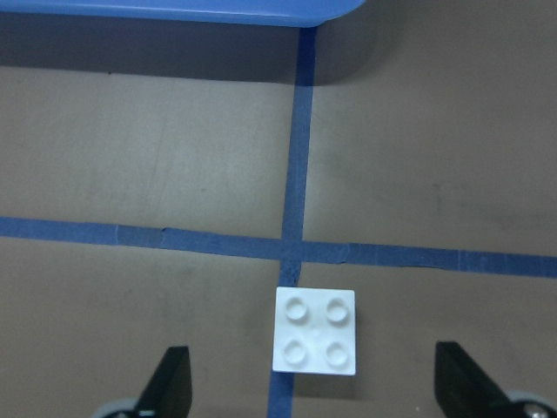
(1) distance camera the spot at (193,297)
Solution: 18 centimetres
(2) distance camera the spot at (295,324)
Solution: 16 centimetres
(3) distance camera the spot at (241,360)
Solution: 17 centimetres
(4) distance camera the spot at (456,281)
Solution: 18 centimetres
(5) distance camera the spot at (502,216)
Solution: 19 centimetres
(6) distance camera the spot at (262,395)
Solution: 17 centimetres
